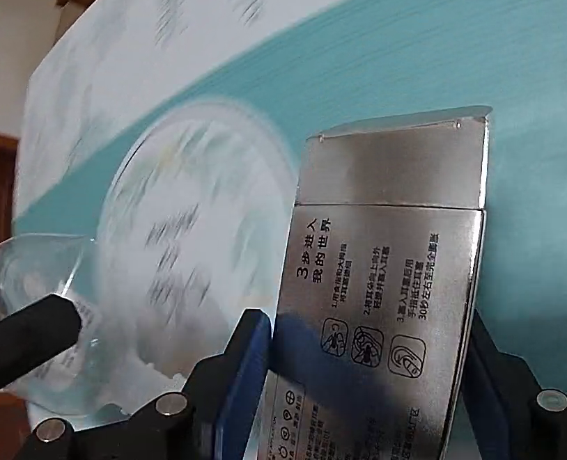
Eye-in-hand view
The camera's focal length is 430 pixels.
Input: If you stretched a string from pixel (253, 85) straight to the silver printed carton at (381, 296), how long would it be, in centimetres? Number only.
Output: 14.8
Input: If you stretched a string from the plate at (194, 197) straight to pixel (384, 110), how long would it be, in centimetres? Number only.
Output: 11.1
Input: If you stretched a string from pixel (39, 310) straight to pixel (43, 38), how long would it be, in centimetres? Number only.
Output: 275.7
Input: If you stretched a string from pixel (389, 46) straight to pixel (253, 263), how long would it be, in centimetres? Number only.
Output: 11.6
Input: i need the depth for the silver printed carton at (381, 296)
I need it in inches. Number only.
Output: 4.0
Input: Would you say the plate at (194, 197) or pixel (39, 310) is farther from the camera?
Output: plate at (194, 197)
